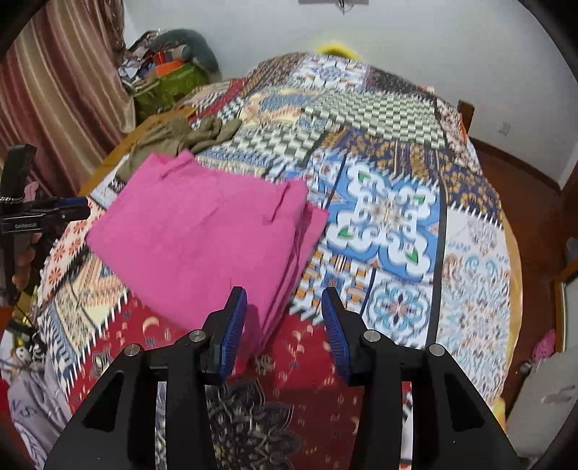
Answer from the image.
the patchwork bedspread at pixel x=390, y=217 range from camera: 22.4 centimetres
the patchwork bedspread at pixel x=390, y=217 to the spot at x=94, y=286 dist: 32.5 centimetres
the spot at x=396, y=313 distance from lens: 16.9 centimetres
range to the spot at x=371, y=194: 23.7 centimetres
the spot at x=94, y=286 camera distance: 16.5 centimetres
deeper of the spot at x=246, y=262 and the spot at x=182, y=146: the spot at x=182, y=146
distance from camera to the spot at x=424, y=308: 16.2 centimetres
